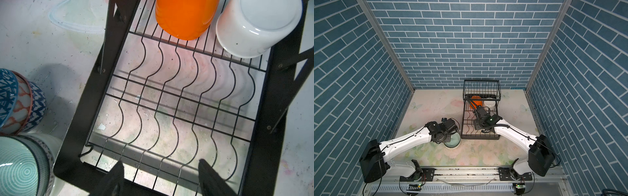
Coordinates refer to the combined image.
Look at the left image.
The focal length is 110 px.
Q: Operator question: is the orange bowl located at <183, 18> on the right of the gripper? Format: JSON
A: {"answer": true}
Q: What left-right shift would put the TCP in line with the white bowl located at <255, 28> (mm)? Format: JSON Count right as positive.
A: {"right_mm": 138}
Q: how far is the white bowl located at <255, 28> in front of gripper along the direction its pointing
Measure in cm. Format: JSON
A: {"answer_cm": 12.6}
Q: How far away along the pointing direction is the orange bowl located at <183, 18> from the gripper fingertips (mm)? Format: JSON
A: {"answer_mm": 160}
